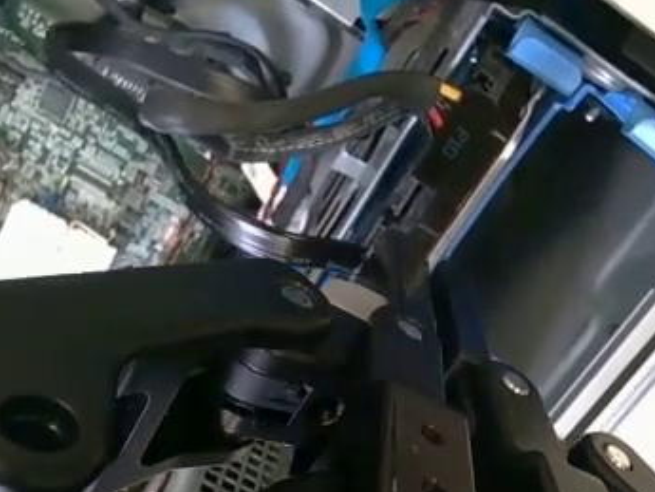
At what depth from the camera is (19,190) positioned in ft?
1.060

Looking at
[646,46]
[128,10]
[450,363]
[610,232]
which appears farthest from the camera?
[128,10]

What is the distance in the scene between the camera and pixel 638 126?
16.0 cm

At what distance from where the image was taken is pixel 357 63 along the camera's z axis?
21.9 centimetres

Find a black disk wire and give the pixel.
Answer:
[325,244]

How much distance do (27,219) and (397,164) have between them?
0.198 meters

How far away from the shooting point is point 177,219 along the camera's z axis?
1.055ft

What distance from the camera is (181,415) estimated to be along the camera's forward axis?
0.105m

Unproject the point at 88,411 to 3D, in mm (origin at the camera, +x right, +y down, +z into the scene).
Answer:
(-24, 16, 76)

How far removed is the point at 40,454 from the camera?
0.226 feet

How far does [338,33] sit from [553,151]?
0.096 m

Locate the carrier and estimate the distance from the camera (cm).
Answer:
[600,90], 17.9 cm

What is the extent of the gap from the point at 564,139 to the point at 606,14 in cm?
13.2

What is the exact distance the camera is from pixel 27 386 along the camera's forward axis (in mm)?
75

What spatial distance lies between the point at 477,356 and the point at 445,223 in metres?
0.054

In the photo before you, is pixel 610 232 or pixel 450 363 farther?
pixel 610 232

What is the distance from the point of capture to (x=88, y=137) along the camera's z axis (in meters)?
0.314

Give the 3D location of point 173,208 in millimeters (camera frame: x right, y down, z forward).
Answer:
(-63, -15, 321)

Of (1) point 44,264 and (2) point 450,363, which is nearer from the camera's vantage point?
(2) point 450,363
